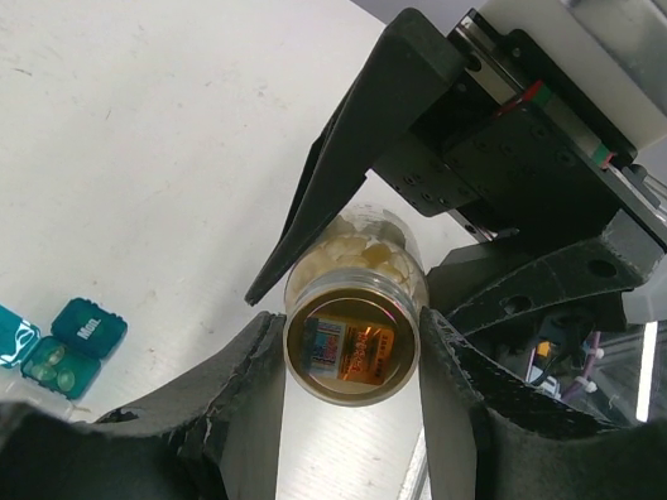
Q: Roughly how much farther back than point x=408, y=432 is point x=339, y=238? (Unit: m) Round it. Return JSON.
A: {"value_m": 0.08}
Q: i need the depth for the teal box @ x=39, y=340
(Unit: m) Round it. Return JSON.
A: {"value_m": 0.31}
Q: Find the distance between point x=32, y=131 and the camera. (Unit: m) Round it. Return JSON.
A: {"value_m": 0.38}
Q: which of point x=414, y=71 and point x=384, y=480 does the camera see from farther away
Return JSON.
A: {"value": "point x=384, y=480"}
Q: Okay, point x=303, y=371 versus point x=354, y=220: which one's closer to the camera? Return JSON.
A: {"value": "point x=303, y=371"}
